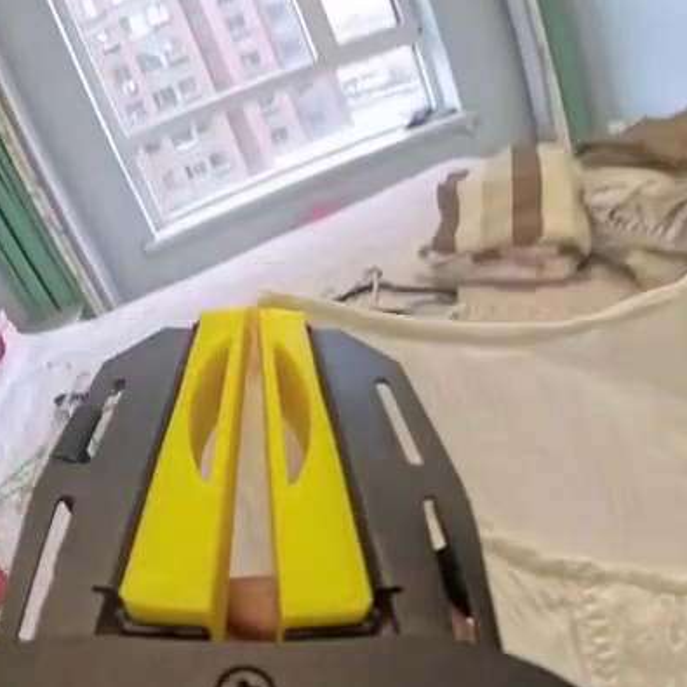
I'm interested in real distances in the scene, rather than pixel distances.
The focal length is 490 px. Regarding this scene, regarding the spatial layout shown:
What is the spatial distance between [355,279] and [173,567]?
3.918ft

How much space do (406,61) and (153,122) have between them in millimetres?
1527

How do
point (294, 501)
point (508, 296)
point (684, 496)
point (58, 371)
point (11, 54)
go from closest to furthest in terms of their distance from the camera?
point (294, 501) → point (684, 496) → point (508, 296) → point (58, 371) → point (11, 54)

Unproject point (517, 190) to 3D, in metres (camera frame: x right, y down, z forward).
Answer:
(0.403, -0.337, 1.058)

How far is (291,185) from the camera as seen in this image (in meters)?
2.403

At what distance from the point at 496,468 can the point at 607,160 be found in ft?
2.016

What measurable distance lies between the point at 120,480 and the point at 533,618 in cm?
59.0

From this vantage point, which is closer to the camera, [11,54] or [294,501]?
[294,501]

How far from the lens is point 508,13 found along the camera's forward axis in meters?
2.449

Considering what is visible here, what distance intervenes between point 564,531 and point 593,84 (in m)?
2.902

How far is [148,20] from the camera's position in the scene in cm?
194.9

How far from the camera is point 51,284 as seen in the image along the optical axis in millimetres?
2059

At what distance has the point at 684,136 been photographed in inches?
32.32

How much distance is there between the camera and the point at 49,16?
5.438 feet

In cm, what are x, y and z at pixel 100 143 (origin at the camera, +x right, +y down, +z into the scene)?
(-115.3, -95.9, 204.0)

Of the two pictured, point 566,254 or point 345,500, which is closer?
point 345,500

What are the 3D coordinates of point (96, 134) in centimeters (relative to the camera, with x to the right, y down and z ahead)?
(-116.3, -99.7, 201.4)

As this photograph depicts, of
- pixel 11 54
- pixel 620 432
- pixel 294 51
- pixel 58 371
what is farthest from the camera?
pixel 294 51

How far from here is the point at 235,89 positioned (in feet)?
7.537

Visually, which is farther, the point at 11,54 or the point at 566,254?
the point at 11,54

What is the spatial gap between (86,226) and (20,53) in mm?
923

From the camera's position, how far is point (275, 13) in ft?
7.172

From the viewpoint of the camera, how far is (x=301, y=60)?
2361mm
